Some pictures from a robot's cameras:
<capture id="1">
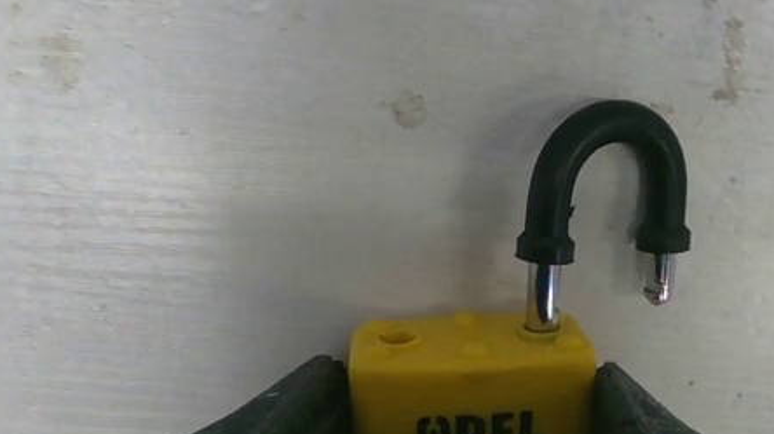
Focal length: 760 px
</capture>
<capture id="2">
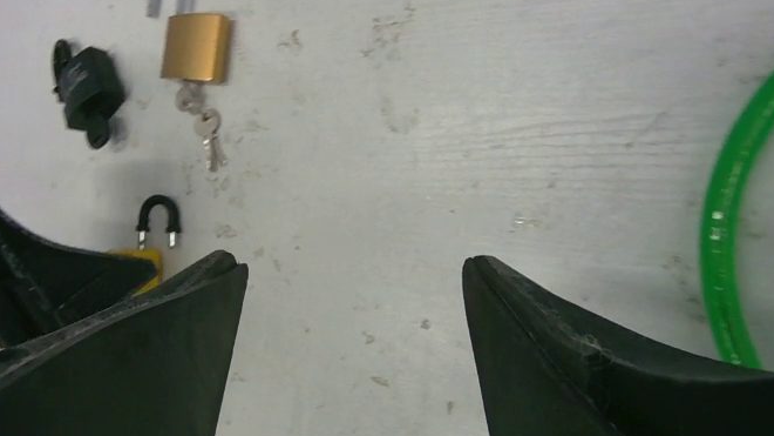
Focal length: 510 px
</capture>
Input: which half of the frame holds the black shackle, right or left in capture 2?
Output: left
